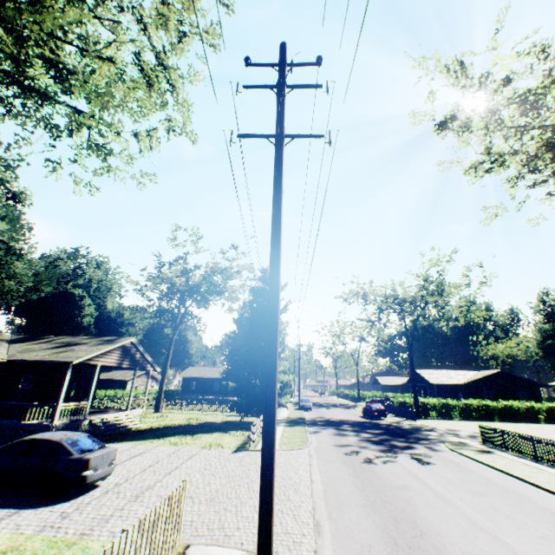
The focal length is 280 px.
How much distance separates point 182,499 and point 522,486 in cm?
1336

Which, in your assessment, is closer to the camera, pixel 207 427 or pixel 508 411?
pixel 207 427

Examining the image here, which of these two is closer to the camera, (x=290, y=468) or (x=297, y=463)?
(x=290, y=468)

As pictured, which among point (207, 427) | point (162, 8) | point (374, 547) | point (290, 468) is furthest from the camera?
point (207, 427)

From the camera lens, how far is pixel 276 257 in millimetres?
5121

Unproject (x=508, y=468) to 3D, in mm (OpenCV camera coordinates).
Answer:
(11087, 9173, 13312)

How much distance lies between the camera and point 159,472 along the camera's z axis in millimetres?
11461

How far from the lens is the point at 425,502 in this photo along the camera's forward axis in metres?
9.25

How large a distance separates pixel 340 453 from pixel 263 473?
14.0 meters

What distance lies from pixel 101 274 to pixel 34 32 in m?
51.4

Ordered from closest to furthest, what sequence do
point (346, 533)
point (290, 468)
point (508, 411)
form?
point (346, 533), point (290, 468), point (508, 411)

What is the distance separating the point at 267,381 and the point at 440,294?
3705cm

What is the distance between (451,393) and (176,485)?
50958 mm

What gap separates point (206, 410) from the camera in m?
33.6

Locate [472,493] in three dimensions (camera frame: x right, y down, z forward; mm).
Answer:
(7153, 7949, 10195)

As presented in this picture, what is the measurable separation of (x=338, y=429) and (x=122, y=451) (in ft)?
56.0

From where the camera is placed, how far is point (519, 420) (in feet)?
119

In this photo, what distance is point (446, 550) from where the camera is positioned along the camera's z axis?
6523mm

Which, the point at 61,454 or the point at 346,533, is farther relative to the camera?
the point at 61,454

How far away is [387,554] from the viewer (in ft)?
20.6

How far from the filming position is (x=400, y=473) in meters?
12.4

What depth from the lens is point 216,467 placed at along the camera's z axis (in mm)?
12297

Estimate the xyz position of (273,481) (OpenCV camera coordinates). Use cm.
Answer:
(-6, 289, 393)
